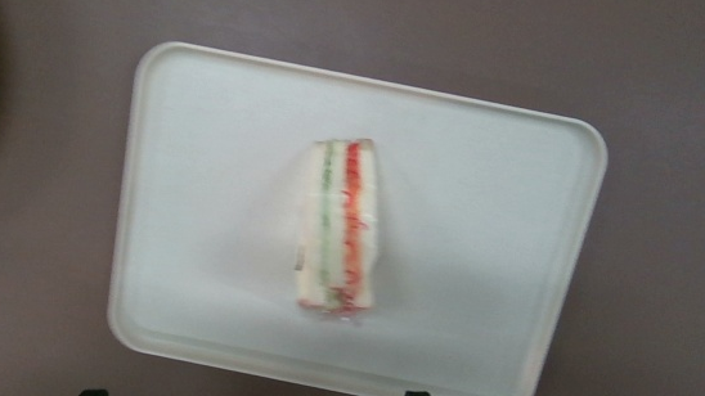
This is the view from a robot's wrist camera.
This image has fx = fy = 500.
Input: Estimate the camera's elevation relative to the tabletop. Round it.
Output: 42 cm
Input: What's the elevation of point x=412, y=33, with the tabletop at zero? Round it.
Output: 0 cm
